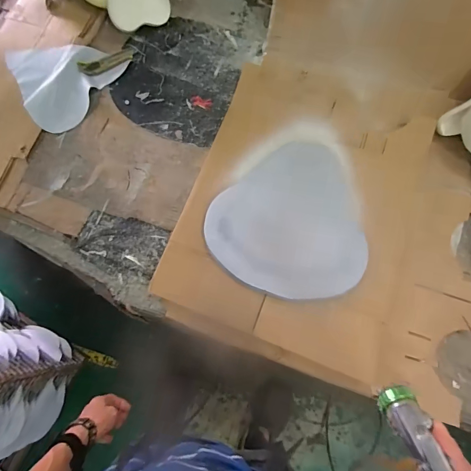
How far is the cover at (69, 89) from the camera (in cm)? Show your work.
Endpoints: (5, 60), (129, 61)
Real size ≈ 31.5 cm
Size in the image = sqrt((129 - 5)^2 + (61 - 60)^2) = 124 px
Focal length ≈ 330 px
Distance from the camera = focal length * real size / size in the image = 330 * 31.5 / 124 = 83.8 cm
